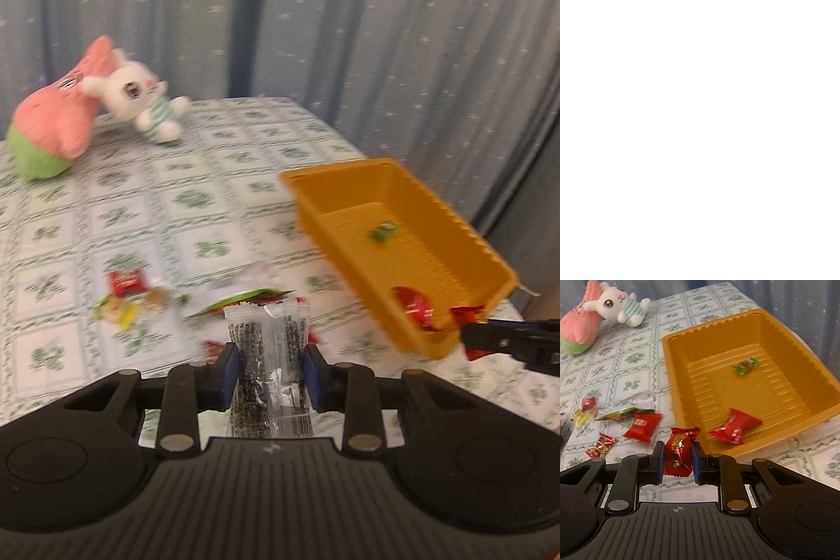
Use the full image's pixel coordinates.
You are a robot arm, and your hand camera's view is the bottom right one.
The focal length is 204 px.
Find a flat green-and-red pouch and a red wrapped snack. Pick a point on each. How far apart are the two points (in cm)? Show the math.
Flat green-and-red pouch: at (624, 413), depth ≈ 34.5 cm
Red wrapped snack: at (680, 451), depth ≈ 12.9 cm
Difference in the image plane ≈ 9.4 cm
Depth difference = 34.5 − 12.9 = 21.6 cm
Total distance = √(difference in the image plane² + depth difference²) = √(9.4² + 21.6²) = 23.6 cm
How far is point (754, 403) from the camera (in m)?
0.301
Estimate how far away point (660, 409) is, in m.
0.351
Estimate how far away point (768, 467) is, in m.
0.080
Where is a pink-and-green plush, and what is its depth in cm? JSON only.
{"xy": [578, 332], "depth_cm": 50.9}
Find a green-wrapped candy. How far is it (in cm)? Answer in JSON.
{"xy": [746, 366], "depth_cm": 33.6}
